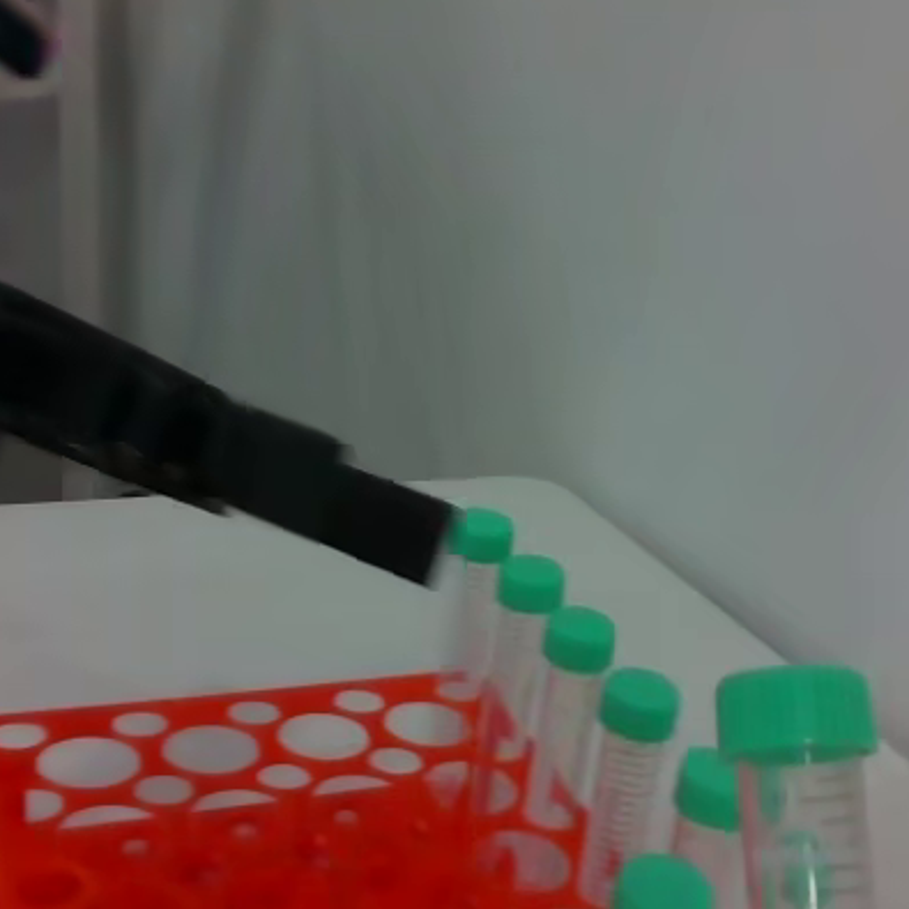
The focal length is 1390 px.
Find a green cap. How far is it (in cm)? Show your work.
Position in the image: (663, 905)
Edges: (613, 905), (714, 905)
Apparent size = 714 - 613 = 101 px
Real size ≈ 2.0 cm
Depth = focal length × real size / apparent size = 1390 × 2.0 / 101 = 27.5 cm
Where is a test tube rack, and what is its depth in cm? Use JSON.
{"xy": [321, 804], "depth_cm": 42.8}
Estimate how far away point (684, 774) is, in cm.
32.2
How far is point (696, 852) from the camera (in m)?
0.326
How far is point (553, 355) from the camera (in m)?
0.788
